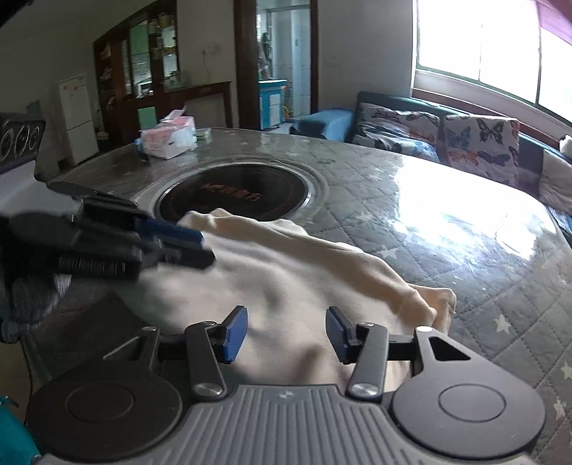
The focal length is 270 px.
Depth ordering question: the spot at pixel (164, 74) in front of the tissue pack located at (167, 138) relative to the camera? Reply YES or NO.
NO
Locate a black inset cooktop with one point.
(235, 192)
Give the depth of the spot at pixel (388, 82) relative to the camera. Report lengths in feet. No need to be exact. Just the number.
5
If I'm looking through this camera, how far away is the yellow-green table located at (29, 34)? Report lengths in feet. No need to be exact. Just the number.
not in this picture
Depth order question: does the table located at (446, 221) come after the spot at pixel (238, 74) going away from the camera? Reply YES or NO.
NO
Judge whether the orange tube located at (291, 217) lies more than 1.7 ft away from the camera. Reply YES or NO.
not in this picture
